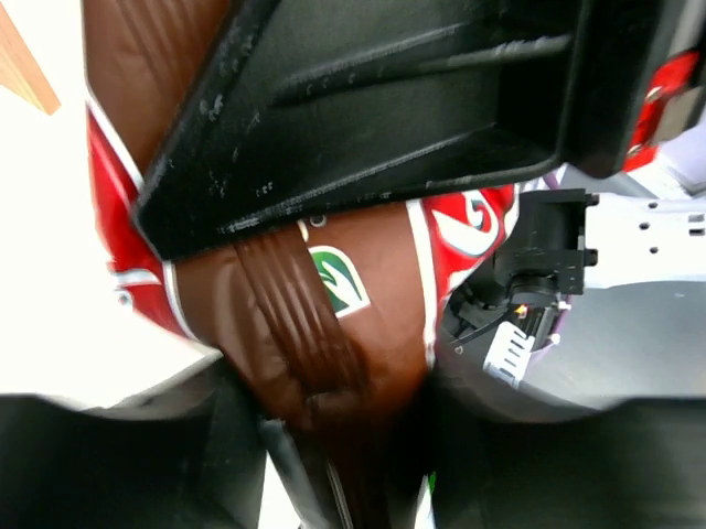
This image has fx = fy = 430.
Tell me whether pixel (170, 38) is closer to the camera than pixel (474, 322). True or false?
Answer:
true
At what distance from the camera does pixel (87, 223) appear? [centimeters] Digits only.
Answer:
37
I'd like the distance from the camera to pixel (78, 55). [centimeters] Digits only.
Answer:
40
Pixel (387, 308) or pixel (157, 367), farther from camera?
Answer:
pixel (157, 367)
